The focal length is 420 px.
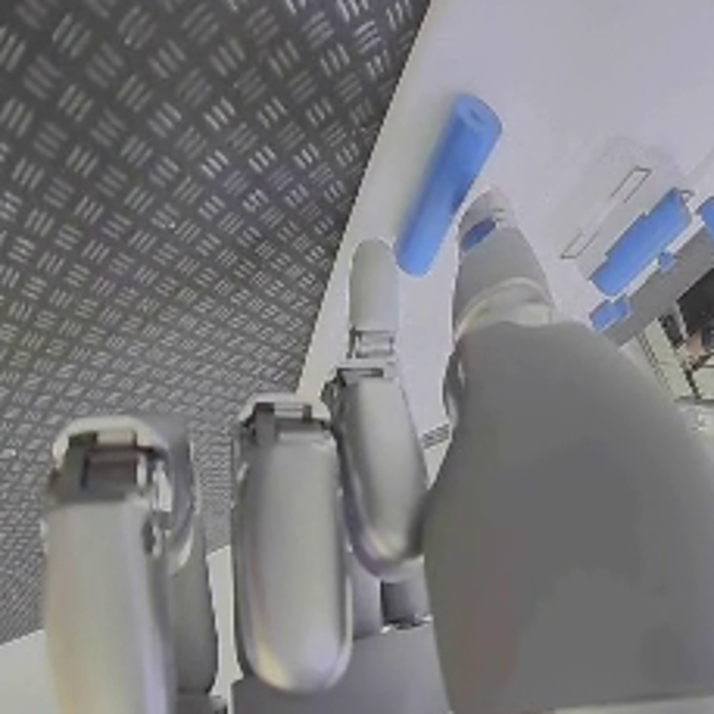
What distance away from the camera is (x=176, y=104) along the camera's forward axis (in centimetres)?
8.4

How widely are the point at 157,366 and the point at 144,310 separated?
2.9 centimetres

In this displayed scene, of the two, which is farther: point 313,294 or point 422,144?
point 313,294

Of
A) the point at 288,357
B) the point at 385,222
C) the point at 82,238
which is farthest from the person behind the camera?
the point at 288,357

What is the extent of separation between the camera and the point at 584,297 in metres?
0.292

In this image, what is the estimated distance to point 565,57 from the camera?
104mm

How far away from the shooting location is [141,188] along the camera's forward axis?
0.315 ft

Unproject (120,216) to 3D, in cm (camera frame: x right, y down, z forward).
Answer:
(-6.1, -2.8, 9.9)

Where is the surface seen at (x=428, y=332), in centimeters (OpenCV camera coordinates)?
(3.8, -1.1, 22.1)

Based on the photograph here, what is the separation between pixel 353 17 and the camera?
0.084 metres

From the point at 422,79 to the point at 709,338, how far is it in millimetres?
2182

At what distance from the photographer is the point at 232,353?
0.168 metres

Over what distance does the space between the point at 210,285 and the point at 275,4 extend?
0.075 meters

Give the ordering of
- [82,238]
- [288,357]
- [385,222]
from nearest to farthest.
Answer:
[82,238] → [385,222] → [288,357]

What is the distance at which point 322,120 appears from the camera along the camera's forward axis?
4.07 inches

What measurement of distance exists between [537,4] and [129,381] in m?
0.166

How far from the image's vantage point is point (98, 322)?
0.398 ft

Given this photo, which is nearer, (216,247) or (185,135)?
(185,135)

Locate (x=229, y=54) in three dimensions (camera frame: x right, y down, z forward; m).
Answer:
(-0.029, -0.051, 0.081)

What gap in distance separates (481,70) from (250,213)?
0.235ft

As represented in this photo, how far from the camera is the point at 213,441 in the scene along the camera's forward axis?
21.7cm

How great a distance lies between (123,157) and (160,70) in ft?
0.065
